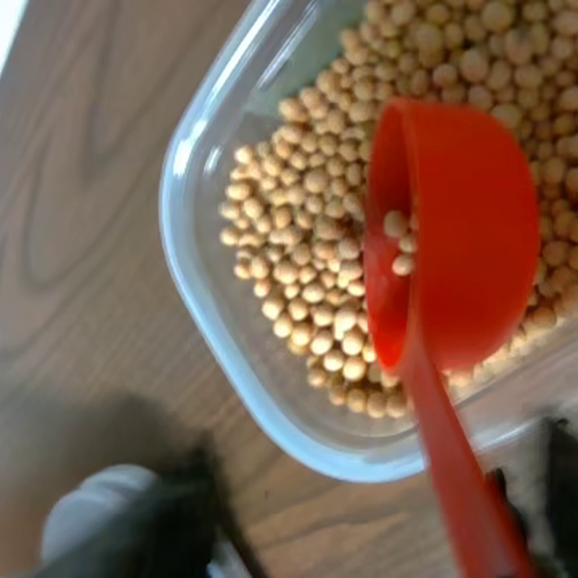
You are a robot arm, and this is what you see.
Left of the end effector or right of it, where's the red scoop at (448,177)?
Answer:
right
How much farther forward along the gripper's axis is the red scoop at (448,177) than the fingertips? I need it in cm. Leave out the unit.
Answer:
1.8
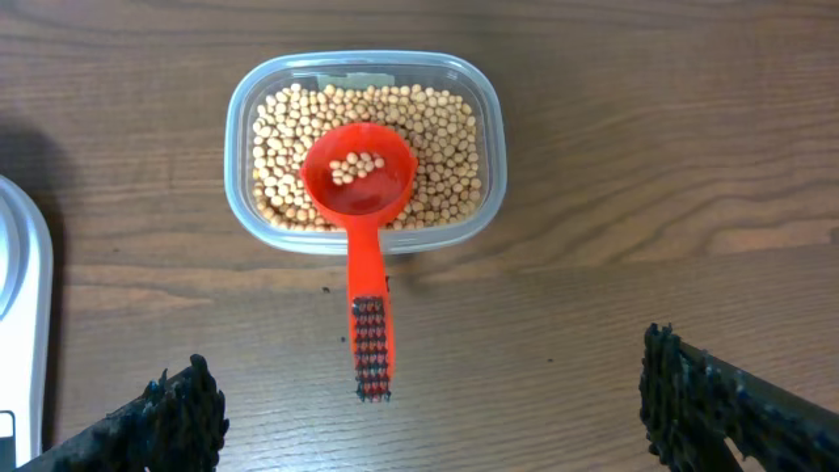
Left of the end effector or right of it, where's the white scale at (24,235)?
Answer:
left
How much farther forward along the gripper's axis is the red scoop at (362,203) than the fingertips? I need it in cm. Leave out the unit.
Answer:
16.9
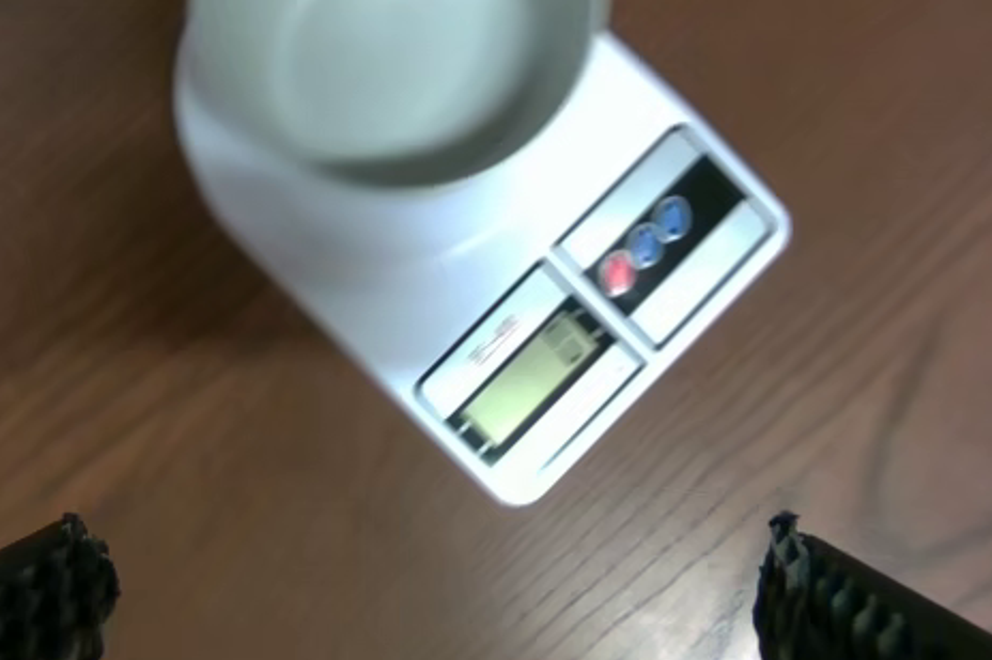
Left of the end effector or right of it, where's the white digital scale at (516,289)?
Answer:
right
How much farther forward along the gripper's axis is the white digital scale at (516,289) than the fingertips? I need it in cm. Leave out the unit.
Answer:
16.3
